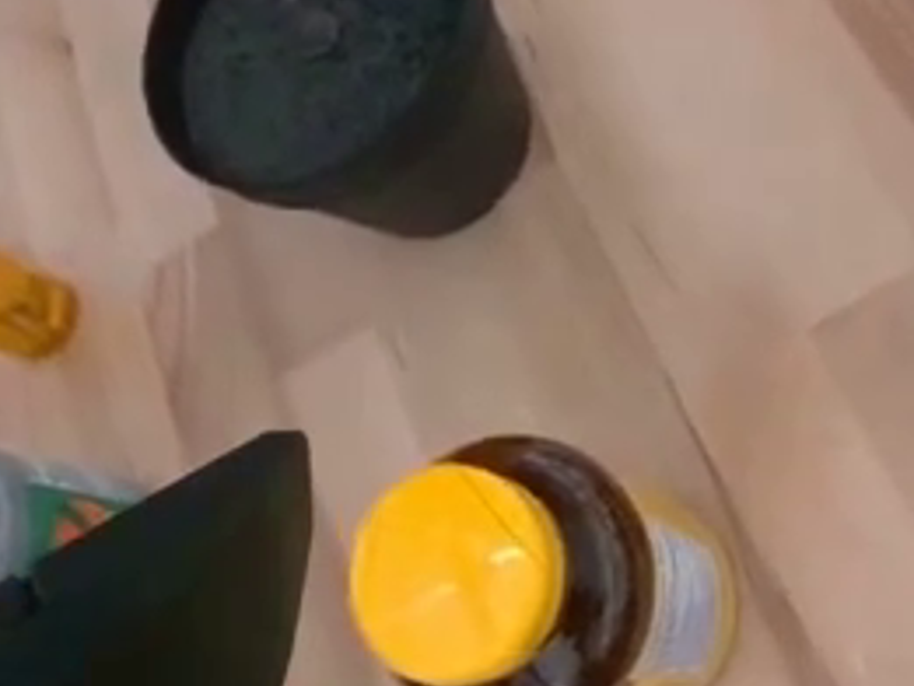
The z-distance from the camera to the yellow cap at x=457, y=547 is 24.6cm.
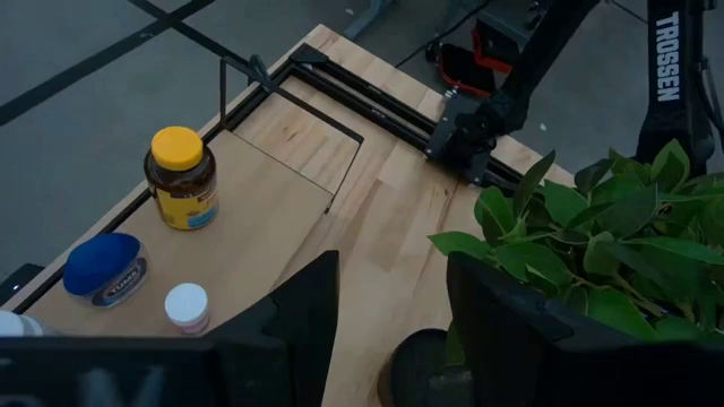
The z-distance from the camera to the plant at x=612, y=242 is 18.2cm.
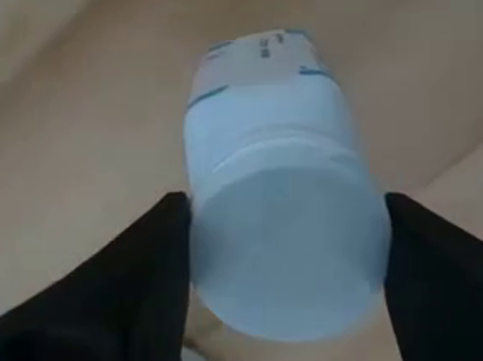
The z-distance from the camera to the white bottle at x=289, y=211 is 9.8cm.
